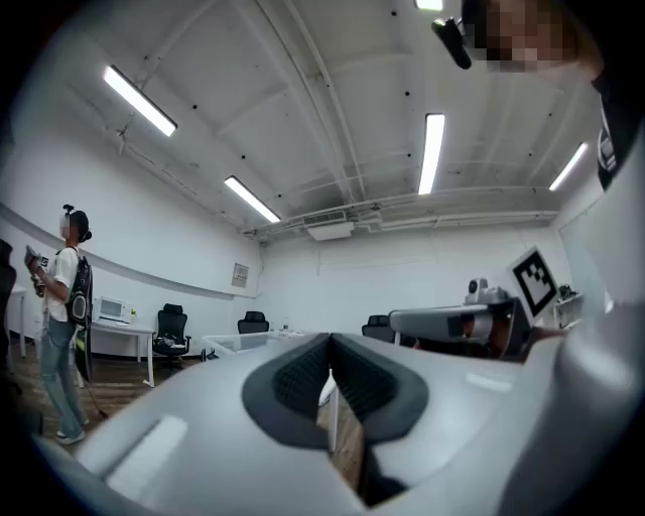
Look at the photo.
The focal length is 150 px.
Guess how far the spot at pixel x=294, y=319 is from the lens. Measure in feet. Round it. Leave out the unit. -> 11
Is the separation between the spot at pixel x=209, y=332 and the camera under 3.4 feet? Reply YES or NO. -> NO
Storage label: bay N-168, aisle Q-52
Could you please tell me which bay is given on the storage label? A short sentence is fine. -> The bay given on the label is N-168.
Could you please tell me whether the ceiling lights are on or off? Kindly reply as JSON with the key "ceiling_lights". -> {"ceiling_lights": "on"}
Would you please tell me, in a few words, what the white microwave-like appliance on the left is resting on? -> On a white table.
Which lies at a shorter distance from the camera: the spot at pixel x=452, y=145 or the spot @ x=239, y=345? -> spot @ x=239, y=345
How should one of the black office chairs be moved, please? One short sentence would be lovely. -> Please hold it by the backrest and roll it slowly, keeping clear of people and table legs.
